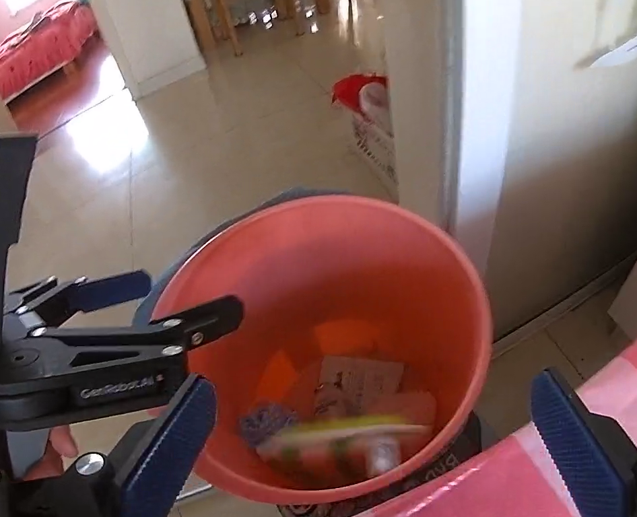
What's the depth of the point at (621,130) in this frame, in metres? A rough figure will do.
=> 0.40 metres from the camera.
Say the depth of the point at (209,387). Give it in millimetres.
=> Estimated at 110 millimetres.
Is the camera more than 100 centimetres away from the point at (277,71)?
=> yes
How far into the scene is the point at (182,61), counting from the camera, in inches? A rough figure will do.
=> It's 74 inches away.
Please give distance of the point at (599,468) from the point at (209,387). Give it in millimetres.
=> Best guess: 100 millimetres.
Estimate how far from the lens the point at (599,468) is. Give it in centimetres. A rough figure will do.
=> Its depth is about 6 centimetres.
